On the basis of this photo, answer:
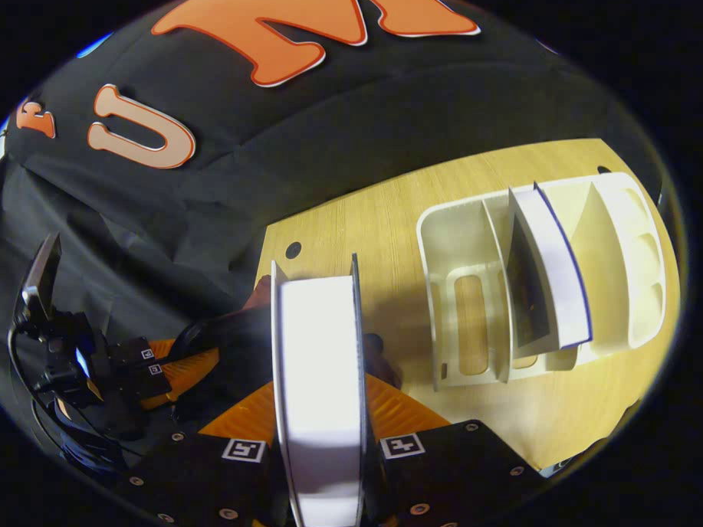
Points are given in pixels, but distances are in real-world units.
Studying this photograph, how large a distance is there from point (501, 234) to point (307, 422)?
1.070 ft

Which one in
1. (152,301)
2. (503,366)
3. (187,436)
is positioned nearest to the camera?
(187,436)

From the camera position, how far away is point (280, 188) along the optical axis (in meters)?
0.566

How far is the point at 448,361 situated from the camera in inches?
13.52

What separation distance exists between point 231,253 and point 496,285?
686 mm

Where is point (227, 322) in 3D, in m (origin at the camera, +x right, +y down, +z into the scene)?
(-0.127, 0.069, 0.226)

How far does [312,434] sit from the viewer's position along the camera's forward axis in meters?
0.087

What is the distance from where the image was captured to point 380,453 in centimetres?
6.0

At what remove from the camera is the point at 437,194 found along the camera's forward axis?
0.499 meters

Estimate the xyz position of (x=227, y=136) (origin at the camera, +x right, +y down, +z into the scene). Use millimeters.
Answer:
(-218, -274, 362)

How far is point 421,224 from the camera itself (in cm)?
28.0

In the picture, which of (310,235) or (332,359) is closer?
(332,359)

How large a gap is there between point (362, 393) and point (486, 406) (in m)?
0.331

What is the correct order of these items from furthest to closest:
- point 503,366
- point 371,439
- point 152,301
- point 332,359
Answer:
1. point 152,301
2. point 503,366
3. point 332,359
4. point 371,439

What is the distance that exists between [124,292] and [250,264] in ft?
1.535

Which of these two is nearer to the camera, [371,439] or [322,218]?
[371,439]

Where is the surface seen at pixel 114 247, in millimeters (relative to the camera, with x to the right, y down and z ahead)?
(-735, -73, 510)

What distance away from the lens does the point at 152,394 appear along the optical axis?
138 millimetres

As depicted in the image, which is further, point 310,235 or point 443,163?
point 310,235

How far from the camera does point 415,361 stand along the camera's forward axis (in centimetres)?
37.7

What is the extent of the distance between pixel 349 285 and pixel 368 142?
413 mm

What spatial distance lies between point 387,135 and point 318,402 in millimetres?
472

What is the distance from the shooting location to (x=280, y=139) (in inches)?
15.56
